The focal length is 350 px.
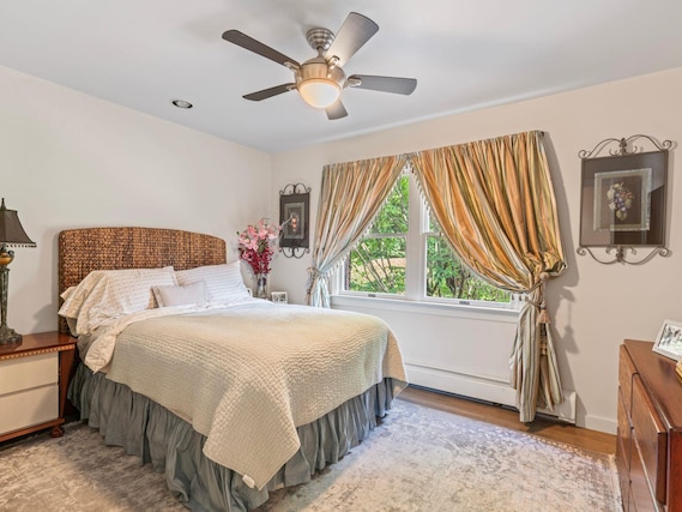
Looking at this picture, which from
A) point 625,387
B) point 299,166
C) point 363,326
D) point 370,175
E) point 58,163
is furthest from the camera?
point 299,166

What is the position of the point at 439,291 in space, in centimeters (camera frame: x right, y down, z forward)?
(97, 35, 341)

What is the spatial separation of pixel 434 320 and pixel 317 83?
7.61 ft

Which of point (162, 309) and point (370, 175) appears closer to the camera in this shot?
point (162, 309)

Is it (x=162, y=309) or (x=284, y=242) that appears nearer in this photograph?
(x=162, y=309)

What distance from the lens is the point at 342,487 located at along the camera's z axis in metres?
1.95

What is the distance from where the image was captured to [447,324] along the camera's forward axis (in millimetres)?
3223

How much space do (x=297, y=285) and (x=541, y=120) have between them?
9.87 ft

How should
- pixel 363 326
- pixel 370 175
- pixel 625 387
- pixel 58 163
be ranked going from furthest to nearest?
pixel 370 175
pixel 58 163
pixel 363 326
pixel 625 387

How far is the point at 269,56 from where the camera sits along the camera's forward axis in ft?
5.88

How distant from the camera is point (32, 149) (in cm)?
274

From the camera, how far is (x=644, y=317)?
2389 millimetres

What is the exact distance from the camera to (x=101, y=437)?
2.49 meters

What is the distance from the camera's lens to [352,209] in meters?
3.73

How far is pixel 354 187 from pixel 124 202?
218 centimetres

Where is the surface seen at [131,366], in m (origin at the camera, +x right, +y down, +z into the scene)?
(-1.30, 0.68, 2.23)

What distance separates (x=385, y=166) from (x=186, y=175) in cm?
207

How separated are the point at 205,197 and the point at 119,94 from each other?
121 cm

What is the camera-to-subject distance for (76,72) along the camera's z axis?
8.60 feet

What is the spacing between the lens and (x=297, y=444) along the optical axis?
1.64 m

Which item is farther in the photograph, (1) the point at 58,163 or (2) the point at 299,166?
(2) the point at 299,166

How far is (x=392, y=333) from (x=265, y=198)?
8.72ft

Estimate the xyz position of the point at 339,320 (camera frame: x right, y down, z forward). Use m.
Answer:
(0.00, 0.45, 2.46)
